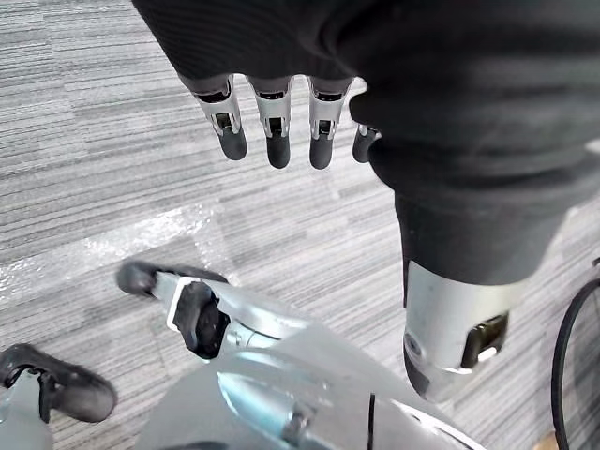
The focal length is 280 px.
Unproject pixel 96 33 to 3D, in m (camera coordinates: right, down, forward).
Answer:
(-0.393, -0.370, 0.519)

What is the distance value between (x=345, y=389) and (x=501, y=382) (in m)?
0.969

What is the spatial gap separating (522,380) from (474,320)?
1.101 meters

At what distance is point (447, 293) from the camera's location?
74 mm

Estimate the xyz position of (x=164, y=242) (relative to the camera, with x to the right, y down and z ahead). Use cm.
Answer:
(-27.1, 1.7, 53.4)

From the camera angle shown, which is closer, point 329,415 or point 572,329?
point 329,415

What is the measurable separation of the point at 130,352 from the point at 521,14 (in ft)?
2.124

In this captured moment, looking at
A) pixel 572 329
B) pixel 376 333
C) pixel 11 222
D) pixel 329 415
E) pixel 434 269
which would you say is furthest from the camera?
pixel 572 329

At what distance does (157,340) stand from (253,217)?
297mm

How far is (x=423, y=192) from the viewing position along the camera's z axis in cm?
6.4

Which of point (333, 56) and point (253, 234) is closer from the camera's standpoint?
point (333, 56)

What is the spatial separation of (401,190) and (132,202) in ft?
1.880

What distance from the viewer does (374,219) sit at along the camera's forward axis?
27.74 inches

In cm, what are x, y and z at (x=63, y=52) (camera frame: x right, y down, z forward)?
(-44.2, -32.5, 50.4)

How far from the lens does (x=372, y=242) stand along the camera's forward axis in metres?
0.702

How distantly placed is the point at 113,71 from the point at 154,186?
225 millimetres

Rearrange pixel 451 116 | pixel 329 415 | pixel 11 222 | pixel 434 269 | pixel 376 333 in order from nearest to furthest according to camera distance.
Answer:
pixel 451 116
pixel 434 269
pixel 329 415
pixel 11 222
pixel 376 333

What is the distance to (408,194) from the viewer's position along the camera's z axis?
0.067m

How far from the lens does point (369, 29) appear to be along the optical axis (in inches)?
2.09

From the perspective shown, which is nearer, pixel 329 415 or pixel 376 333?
pixel 329 415

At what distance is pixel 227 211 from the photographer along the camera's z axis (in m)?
0.576

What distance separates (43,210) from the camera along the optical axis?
18.75 inches

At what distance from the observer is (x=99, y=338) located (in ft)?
1.646
